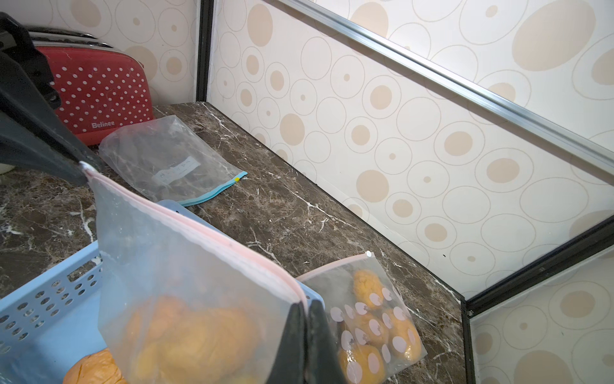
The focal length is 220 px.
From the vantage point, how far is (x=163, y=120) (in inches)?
23.45

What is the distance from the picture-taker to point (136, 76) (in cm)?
52.2

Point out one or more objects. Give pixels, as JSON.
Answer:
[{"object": "bag", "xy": [185, 266]}]

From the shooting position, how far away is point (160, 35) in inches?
27.01

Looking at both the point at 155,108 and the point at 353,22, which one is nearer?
the point at 353,22

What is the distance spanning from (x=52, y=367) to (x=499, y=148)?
85.4 cm

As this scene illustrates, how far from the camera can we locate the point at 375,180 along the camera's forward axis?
2.242ft

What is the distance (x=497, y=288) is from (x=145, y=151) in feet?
3.229

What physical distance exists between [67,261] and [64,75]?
14.39 inches

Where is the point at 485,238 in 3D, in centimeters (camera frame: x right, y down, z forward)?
(48.6, 12.0, 58.0)

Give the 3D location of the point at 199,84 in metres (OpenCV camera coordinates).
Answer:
(-0.433, -0.406, 0.872)

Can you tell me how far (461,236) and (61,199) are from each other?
93.5cm

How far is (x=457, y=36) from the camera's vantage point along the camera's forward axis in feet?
1.509

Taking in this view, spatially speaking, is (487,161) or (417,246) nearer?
(487,161)

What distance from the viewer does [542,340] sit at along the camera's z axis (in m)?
0.447

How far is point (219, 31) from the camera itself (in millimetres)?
772

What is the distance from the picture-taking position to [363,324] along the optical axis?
0.385 metres

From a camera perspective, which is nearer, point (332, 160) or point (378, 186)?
point (378, 186)
